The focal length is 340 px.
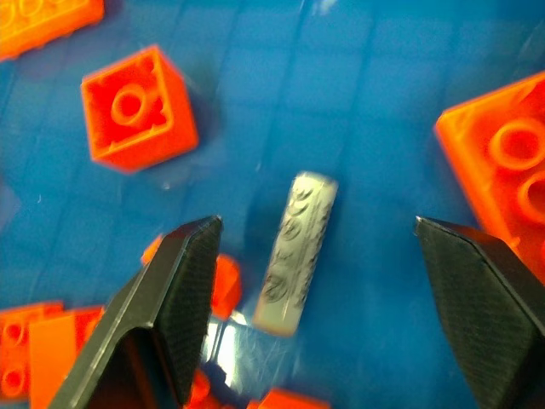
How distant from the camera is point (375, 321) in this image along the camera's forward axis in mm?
105

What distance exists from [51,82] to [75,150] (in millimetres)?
42

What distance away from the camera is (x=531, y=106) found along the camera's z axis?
0.093 m

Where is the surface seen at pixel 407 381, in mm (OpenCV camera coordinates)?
(42, 53, 99)

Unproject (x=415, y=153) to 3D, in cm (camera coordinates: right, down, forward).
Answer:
(5.0, -1.7, 11.3)

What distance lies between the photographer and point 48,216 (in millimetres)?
148

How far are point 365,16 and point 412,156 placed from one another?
58 millimetres

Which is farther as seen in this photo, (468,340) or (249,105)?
(249,105)

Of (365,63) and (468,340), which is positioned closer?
(468,340)

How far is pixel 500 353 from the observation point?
64 mm

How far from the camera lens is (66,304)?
13.6 cm

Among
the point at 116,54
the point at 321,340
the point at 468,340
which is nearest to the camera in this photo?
the point at 468,340

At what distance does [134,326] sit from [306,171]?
0.081 metres

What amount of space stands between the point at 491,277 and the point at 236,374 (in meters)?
0.085

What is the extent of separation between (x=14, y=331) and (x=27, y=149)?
0.084 meters

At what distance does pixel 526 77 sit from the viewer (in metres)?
0.108

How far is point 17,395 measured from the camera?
0.117 metres

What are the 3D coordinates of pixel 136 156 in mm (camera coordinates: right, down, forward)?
(-49, -18, 126)

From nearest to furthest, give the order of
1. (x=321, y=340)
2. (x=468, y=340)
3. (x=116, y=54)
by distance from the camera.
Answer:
(x=468, y=340)
(x=321, y=340)
(x=116, y=54)

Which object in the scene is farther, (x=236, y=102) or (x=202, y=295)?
(x=236, y=102)

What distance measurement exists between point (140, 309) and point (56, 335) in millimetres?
76

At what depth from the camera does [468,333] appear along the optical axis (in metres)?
0.074

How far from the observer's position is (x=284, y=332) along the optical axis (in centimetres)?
10.5
